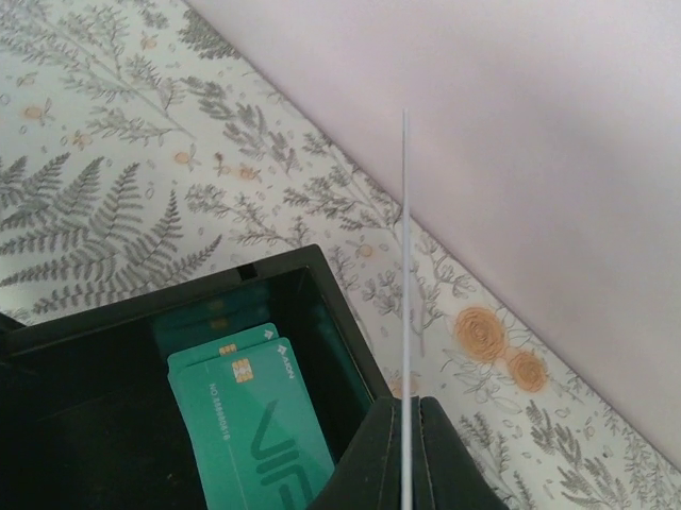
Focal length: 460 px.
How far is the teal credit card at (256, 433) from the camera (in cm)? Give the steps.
Real size ≈ 5.7 cm
Edges: (195, 451), (316, 416)
Size in the image = √((316 - 195)² + (451 - 416)²) = 126 px
Depth = focal length × real size / size in the image = 460 × 5.7 / 126 = 20.8 cm
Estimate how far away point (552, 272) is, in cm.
28.7
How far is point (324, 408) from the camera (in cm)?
23.5
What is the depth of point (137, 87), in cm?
31.2
